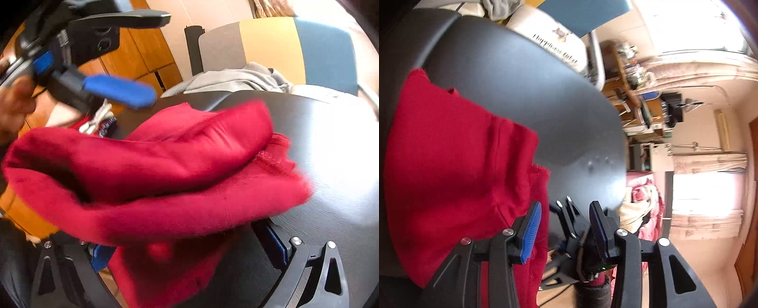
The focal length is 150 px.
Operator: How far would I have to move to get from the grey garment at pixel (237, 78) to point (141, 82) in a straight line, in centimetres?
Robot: 91.7 centimetres.
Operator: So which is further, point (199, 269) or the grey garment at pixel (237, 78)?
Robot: The grey garment at pixel (237, 78).
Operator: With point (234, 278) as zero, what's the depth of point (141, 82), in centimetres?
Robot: 104.9 centimetres.
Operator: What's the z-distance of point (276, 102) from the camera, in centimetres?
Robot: 29.7 centimetres.
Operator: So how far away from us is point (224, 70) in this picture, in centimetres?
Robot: 74.1 centimetres.
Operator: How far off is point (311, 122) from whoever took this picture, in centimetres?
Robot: 20.4 centimetres.
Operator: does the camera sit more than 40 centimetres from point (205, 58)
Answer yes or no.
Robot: Yes.
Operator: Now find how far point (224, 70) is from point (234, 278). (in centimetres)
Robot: 95.8 centimetres.
